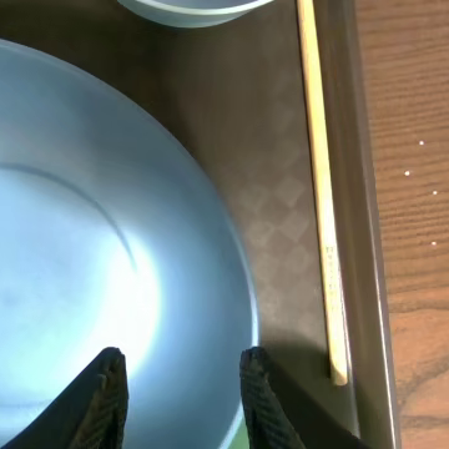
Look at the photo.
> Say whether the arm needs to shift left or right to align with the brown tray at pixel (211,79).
right
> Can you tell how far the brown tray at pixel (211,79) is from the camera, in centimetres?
approximately 18.7 cm
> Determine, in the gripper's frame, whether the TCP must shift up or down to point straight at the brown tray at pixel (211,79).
up
